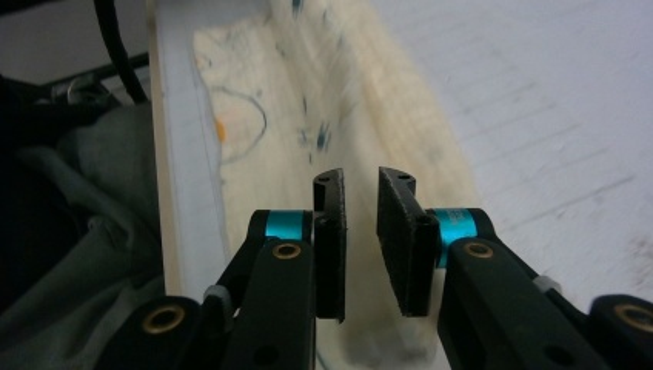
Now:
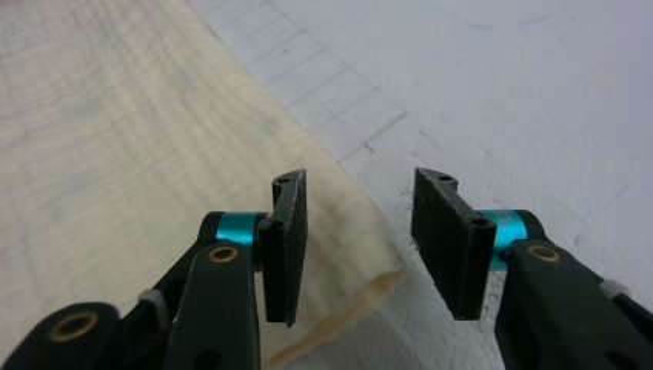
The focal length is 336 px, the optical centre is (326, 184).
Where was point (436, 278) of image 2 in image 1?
on the gripper
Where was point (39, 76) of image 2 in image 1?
[305, 75]
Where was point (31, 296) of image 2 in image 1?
hidden
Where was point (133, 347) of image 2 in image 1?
on the gripper
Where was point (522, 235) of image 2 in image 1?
on the gripper
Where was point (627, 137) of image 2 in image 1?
out of view
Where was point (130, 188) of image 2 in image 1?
hidden
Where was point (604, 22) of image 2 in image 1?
out of view
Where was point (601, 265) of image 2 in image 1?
out of view
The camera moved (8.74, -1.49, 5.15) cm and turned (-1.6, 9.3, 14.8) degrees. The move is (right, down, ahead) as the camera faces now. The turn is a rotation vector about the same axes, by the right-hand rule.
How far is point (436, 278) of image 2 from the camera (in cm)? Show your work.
In image 1: it moves with the camera, so can't triangulate
Depth ≈ 9.2 cm
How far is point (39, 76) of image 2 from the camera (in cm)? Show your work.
In image 1: (305, 75)
Lens distortion: small
Without the rotation = (305, 75) rotated by (1.6, -9.3, -14.8) degrees = (219, 78)
Parallax in x = 219 - 39 = 180 px
Pixels from centre = 219 - 326 = -107 px
Depth = (focal length · move right - pixels from centre · move ahead) / parallax = (336 · 8.74 - (-107) · 5.15) / 180 = (2936.64 - (-551.05)) / 180 = 3487.69 / 180 = 19.4 cm
